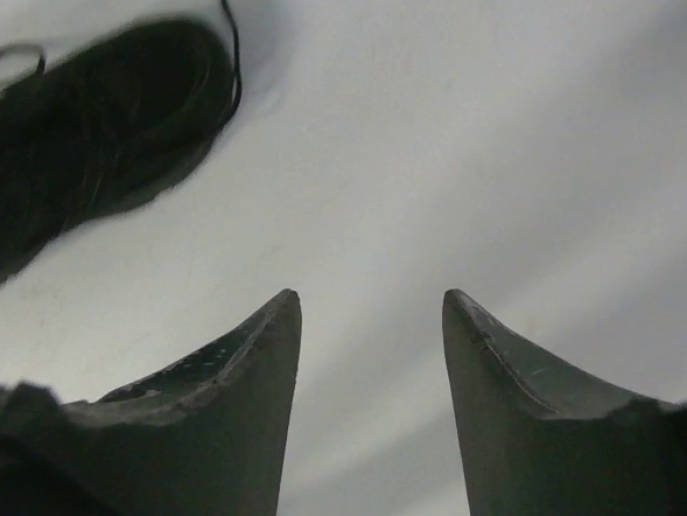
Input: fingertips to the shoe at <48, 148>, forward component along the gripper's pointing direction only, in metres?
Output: about 0.142m
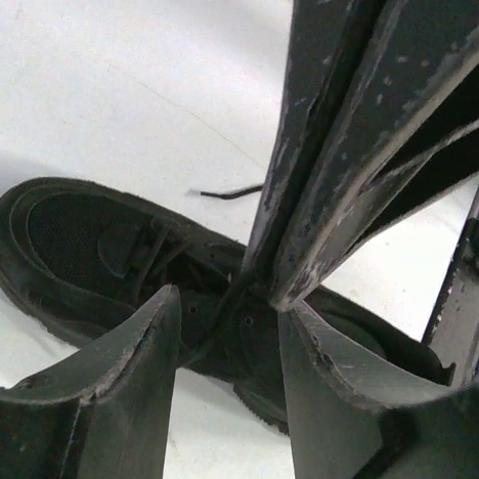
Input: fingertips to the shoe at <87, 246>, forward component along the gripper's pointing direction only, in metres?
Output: about 0.067m
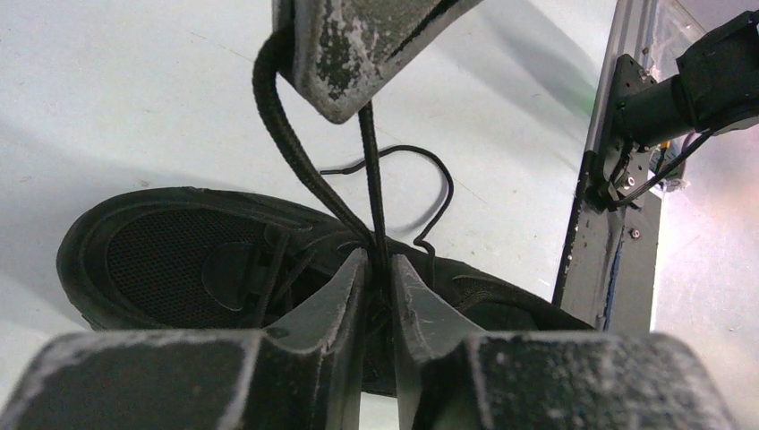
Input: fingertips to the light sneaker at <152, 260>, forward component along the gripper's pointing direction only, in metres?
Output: about 0.008m
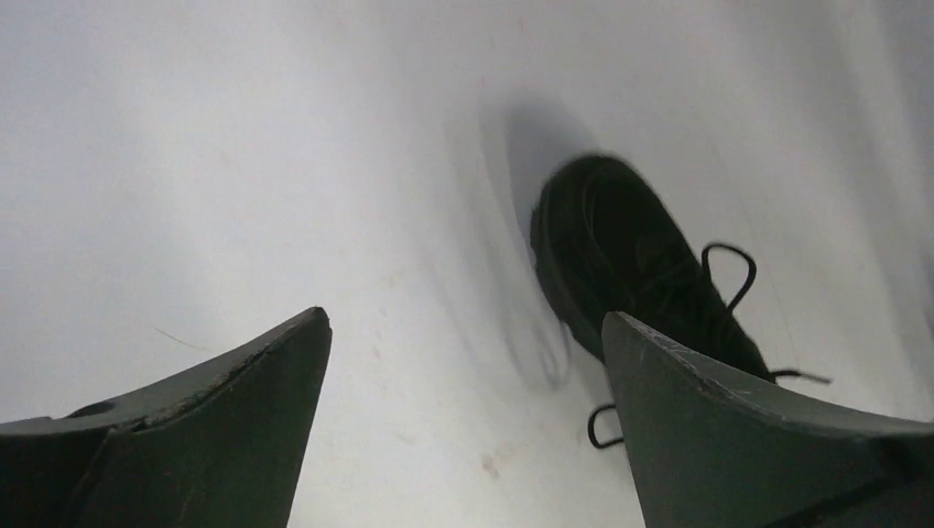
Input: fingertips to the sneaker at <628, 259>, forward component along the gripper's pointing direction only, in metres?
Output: about 0.108m
